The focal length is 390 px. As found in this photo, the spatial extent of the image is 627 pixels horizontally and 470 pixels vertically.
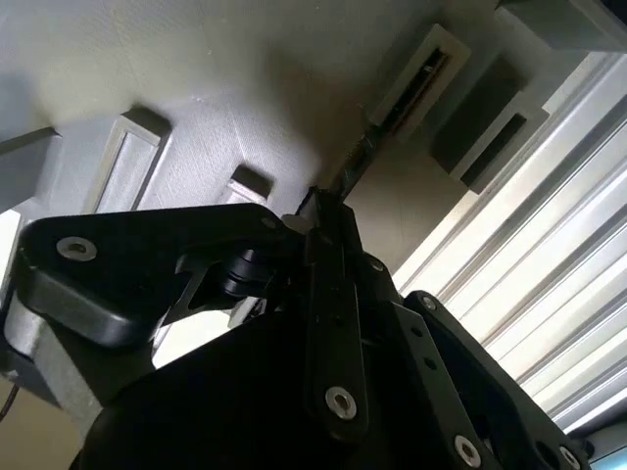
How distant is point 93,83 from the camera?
0.147 m

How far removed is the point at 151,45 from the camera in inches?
5.54

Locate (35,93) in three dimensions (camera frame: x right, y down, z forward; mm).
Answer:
(-108, -55, 149)

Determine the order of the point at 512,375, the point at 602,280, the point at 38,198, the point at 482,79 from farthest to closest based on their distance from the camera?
the point at 512,375
the point at 602,280
the point at 38,198
the point at 482,79

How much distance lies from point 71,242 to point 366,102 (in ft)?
0.374

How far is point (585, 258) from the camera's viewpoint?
190mm

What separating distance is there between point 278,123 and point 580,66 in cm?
11.9

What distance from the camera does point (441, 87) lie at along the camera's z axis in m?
0.126

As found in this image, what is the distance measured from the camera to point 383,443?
6.7 cm

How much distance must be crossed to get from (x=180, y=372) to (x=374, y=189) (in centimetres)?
11.9

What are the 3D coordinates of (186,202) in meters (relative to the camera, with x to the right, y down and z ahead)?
(-0.055, -0.014, 0.169)

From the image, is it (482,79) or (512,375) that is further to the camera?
(512,375)

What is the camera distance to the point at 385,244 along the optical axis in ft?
0.584

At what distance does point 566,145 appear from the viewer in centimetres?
16.3

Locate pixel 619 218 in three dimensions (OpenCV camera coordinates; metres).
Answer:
(0.143, -0.007, 0.179)

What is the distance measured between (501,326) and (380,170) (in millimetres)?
118

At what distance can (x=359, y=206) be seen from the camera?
0.169 meters

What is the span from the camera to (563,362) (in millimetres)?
222

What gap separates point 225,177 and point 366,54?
7.4 centimetres

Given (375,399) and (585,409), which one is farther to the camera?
(585,409)

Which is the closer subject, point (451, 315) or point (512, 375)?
point (451, 315)

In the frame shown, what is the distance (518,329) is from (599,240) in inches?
2.41

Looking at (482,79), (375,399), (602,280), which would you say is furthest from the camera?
(602,280)
